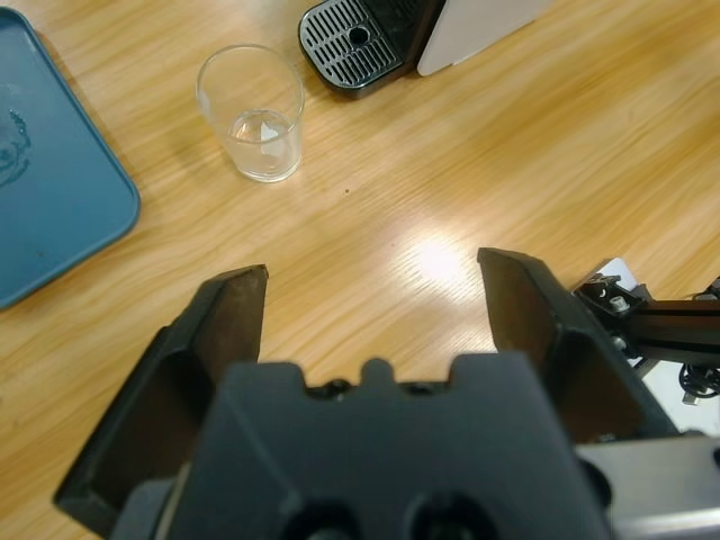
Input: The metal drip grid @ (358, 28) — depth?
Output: 30.6 centimetres
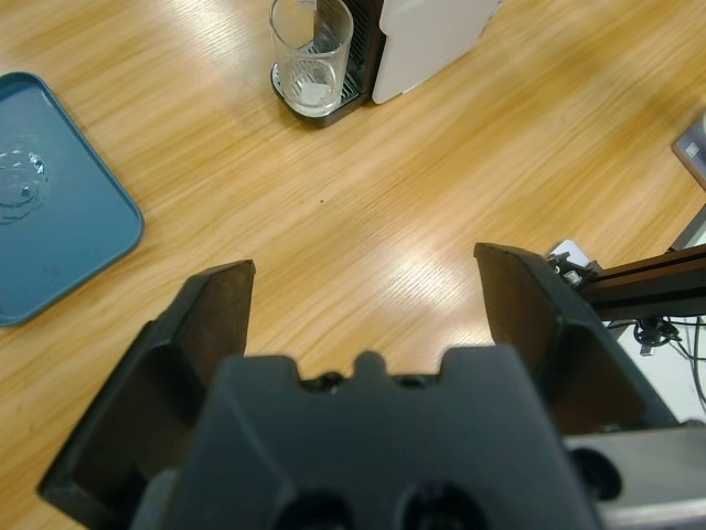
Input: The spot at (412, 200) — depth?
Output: 38.5 centimetres
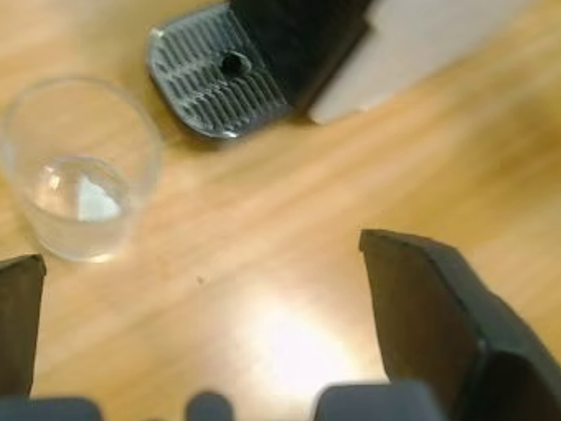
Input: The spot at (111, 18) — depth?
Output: 33.7 centimetres
